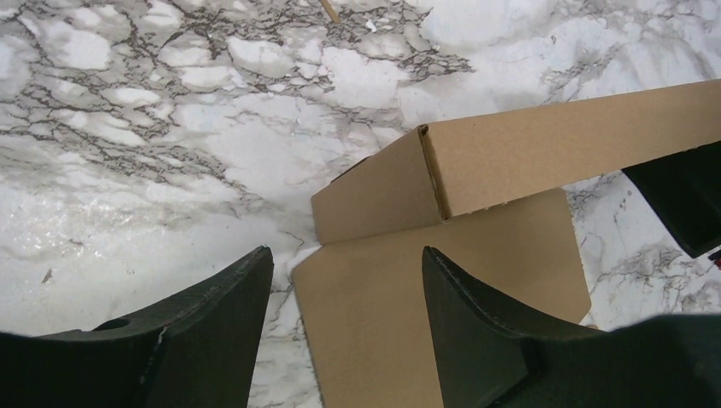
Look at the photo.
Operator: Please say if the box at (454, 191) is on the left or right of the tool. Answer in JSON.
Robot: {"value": "right"}
